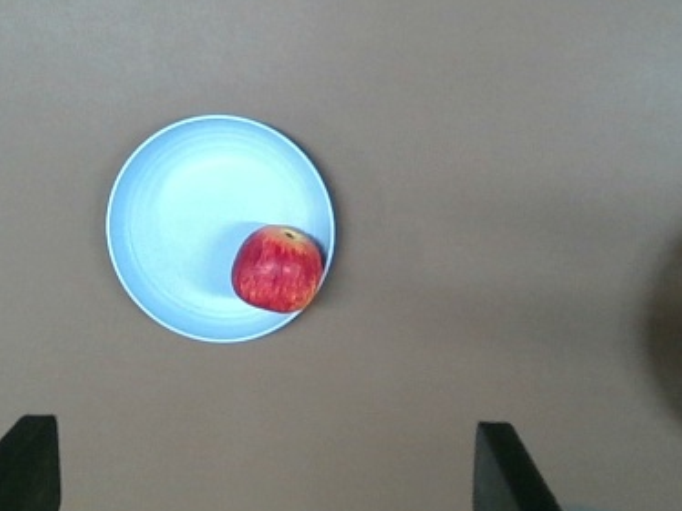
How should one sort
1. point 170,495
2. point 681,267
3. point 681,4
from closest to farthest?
point 681,4 < point 681,267 < point 170,495

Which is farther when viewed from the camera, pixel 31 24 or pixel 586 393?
pixel 586 393

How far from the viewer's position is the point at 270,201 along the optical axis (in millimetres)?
618

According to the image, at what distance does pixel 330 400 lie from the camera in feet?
2.18

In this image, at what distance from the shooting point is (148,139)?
0.62m

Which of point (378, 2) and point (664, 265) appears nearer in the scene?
point (378, 2)

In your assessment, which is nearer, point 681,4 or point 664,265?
point 681,4

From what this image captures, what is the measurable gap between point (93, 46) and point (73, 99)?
0.05 meters

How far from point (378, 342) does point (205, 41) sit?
0.31m

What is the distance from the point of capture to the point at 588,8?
58.7 centimetres

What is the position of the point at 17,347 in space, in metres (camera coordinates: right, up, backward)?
(-0.305, -0.086, -0.660)

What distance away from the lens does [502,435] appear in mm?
148

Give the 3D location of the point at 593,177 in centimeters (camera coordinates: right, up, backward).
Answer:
(21.8, 6.8, -61.7)

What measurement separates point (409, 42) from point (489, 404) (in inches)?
13.06

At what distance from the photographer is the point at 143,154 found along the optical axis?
0.60m

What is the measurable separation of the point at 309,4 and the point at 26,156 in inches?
11.34

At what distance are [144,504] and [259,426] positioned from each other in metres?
0.14

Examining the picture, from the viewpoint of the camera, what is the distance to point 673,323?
643 mm

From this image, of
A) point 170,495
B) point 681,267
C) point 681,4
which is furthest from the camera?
point 170,495

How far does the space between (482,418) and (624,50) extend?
13.69 inches

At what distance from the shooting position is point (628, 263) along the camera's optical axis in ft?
2.08

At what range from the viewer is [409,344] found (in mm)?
651

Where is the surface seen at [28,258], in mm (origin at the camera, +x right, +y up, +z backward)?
(-289, -2, -642)
